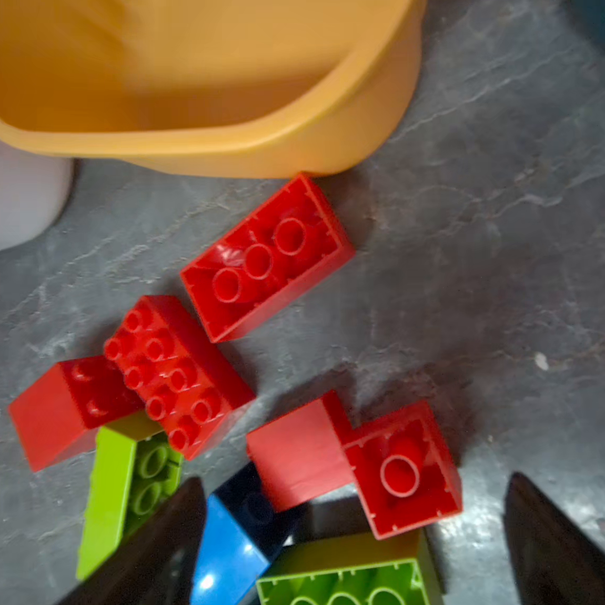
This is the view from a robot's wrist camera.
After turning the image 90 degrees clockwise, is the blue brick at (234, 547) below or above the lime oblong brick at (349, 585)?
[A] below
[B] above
B
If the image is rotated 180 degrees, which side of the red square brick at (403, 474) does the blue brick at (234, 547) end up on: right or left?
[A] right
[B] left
A
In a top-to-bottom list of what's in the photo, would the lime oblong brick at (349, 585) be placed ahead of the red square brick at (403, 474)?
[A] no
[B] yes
A
